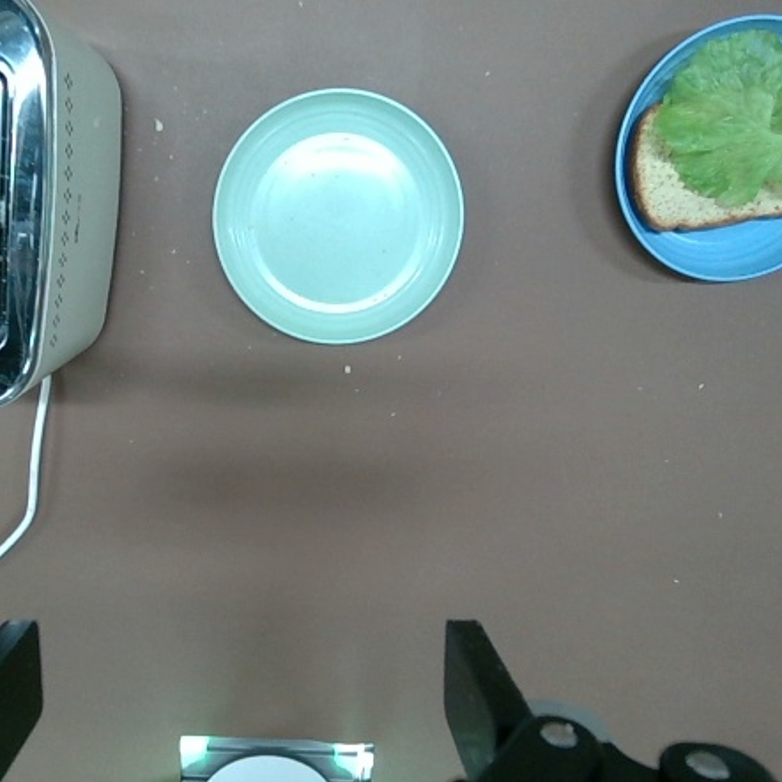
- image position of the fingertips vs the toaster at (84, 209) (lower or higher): lower
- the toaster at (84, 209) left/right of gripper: left
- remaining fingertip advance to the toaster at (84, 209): 0.312 meters
